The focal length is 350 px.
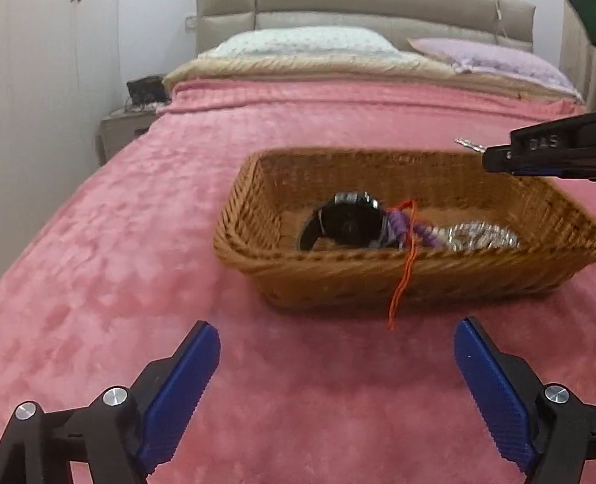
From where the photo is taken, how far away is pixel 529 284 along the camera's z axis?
21.3cm

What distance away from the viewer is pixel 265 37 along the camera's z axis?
109.1 centimetres

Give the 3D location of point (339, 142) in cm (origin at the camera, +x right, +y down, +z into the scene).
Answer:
(6.9, -17.1, 57.9)

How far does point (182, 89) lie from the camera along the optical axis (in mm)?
1010

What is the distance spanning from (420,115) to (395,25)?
1.005m

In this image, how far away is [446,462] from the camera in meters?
0.133

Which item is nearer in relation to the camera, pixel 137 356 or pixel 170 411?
pixel 170 411

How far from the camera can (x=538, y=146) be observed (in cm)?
12.8

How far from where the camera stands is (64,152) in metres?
1.217

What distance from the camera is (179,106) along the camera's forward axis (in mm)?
906

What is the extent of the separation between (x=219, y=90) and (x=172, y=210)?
2.510 feet

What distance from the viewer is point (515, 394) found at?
67mm

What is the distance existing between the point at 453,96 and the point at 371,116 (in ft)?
1.527

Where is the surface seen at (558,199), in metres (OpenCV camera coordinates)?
(0.231, -0.037, 0.248)

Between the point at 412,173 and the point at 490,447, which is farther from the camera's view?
the point at 412,173

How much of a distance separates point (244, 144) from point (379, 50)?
0.811 m

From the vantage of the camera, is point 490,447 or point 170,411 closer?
point 170,411

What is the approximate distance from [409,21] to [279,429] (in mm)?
1845

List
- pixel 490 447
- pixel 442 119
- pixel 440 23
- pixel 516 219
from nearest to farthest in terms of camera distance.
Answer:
pixel 490 447
pixel 516 219
pixel 442 119
pixel 440 23

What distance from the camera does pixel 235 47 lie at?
1.078m

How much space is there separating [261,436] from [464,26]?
201.2 cm

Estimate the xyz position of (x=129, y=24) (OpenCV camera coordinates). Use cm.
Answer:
(-98.8, -119.6, 152.3)

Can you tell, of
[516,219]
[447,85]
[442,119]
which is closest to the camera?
[516,219]
